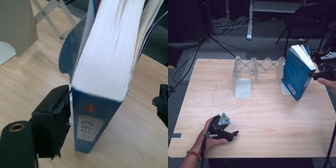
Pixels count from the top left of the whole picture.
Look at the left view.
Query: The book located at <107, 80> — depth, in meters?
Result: about 0.084 m
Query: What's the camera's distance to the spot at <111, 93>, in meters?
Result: about 0.081 m
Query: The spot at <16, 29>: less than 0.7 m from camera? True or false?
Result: true
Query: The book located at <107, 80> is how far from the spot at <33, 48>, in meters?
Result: about 0.358 m
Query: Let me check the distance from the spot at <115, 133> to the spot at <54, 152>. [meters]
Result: about 0.254 m
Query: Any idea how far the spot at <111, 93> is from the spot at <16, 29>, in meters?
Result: about 0.295 m
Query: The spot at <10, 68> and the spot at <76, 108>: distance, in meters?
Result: about 0.329 m
